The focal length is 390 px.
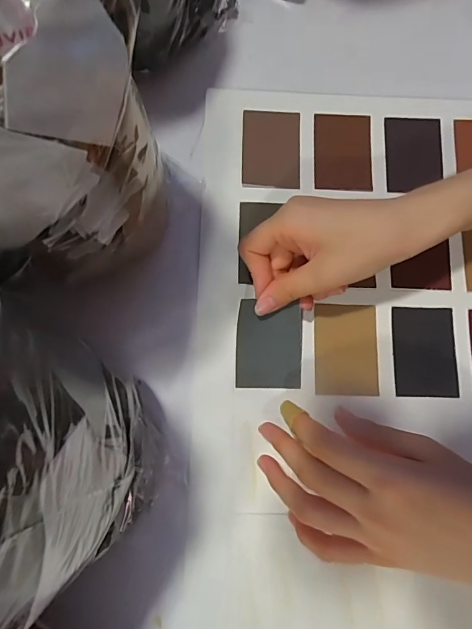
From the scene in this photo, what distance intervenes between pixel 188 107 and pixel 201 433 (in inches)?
10.52

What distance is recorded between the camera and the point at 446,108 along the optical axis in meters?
0.331

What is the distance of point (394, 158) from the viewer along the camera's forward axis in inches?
12.61

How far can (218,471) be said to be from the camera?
0.270m

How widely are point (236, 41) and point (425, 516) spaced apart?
391 millimetres

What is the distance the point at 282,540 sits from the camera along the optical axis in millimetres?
267

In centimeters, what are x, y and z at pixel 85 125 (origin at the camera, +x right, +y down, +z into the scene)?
(-5.7, -7.1, 14.6)

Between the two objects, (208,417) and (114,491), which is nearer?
(114,491)

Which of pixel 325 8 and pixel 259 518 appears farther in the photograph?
pixel 325 8

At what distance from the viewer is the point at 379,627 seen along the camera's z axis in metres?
0.259

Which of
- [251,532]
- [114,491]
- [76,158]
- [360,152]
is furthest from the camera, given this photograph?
[360,152]

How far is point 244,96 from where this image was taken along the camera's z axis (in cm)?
32.8

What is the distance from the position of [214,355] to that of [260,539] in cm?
13.1

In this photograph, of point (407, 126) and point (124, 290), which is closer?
point (124, 290)

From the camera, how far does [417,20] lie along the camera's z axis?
363mm

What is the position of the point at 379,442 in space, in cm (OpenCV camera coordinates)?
(8.6, 7.6, 23.1)

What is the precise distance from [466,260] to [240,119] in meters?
0.218

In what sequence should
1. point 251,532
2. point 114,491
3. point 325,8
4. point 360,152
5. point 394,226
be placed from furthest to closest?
point 325,8 → point 360,152 → point 251,532 → point 394,226 → point 114,491

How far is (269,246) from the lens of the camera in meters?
0.260

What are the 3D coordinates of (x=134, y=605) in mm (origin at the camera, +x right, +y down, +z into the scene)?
(-68, 194, 258)

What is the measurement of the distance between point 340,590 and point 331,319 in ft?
0.614

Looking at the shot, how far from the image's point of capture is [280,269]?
281 mm

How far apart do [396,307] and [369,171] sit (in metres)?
0.116
